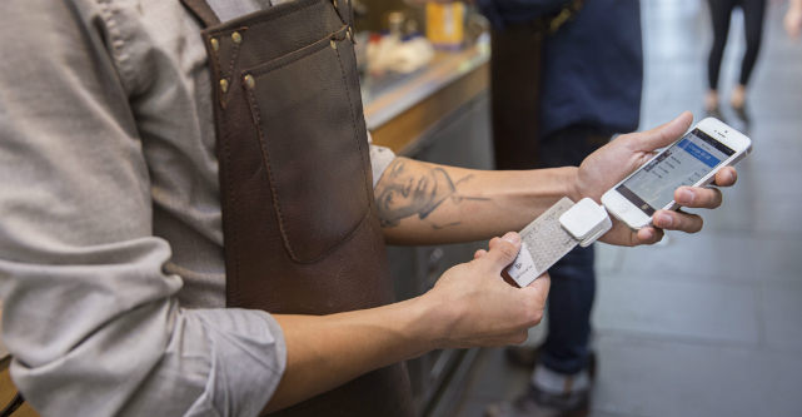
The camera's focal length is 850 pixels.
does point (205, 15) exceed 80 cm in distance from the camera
Nope
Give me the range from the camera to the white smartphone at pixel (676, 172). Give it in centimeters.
Roughly 70.3 cm
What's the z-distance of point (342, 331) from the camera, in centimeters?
Roughly 58.7 cm
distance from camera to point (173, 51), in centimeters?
Roughly 52.7 cm
